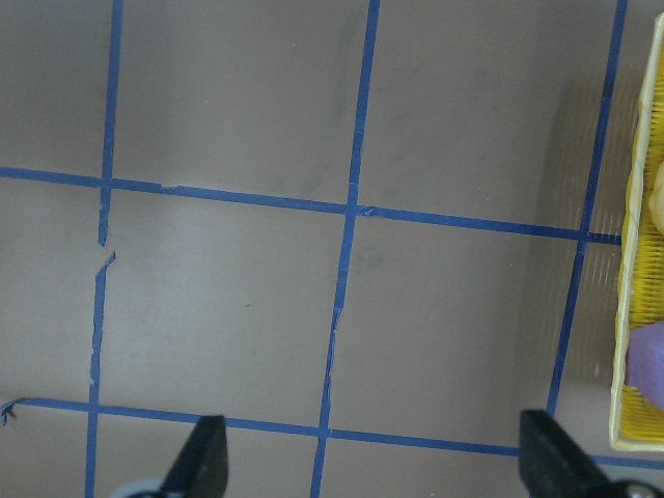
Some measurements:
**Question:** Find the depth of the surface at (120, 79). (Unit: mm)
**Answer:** 461 millimetres.

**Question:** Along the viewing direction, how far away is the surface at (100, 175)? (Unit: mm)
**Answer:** 472 millimetres.

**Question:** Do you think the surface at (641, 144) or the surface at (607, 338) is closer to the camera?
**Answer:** The surface at (641, 144).

